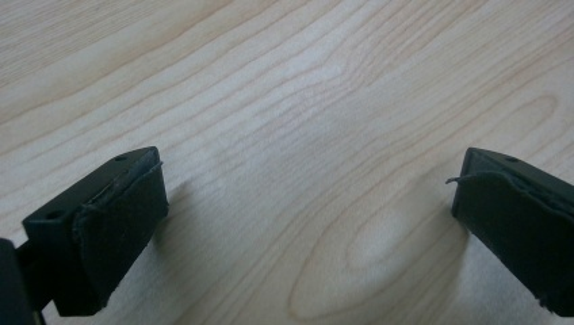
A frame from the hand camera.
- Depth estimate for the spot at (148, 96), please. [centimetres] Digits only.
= 11.0
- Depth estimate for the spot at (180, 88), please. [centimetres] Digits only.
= 11.2
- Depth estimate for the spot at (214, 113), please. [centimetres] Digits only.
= 10.8
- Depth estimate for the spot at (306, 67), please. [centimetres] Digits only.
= 11.7
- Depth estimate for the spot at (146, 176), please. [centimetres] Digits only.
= 7.5
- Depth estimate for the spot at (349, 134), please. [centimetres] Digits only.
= 10.5
